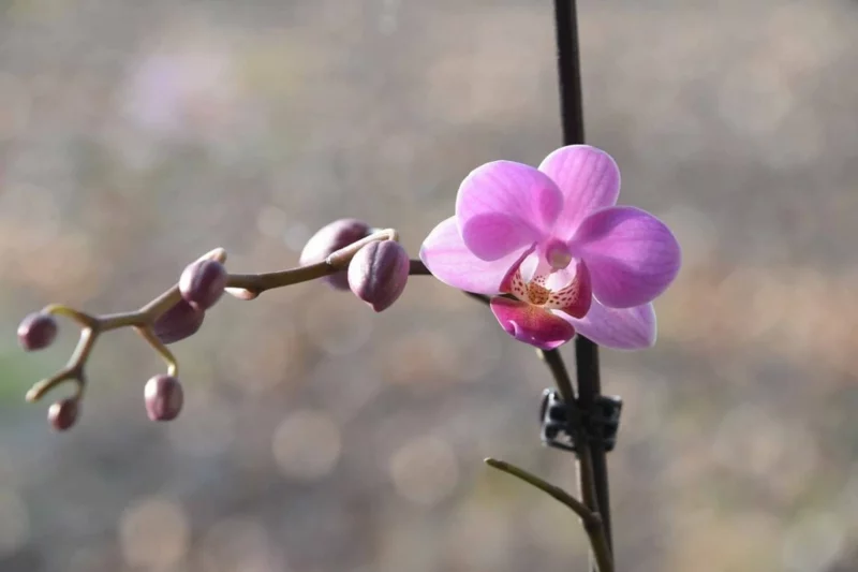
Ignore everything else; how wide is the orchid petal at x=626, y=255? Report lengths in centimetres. Something like 2.6 centimetres.
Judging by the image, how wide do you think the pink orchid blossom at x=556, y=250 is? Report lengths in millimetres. About 56 millimetres.
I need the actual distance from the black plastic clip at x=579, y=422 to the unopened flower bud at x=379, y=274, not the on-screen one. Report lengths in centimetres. Approximately 7.9 centimetres.
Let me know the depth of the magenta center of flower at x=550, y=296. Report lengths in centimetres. Around 32.0 centimetres.
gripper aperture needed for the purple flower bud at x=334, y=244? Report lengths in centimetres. About 1.5 centimetres, judging by the image.
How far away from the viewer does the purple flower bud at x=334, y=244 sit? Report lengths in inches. About 13.4 inches.
